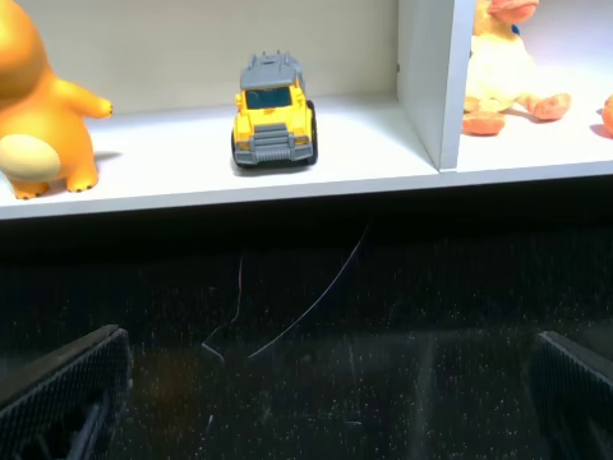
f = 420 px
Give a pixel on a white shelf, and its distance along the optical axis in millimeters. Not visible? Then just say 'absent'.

[160, 166], 343 millimetres

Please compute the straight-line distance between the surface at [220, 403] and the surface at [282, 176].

163 millimetres.

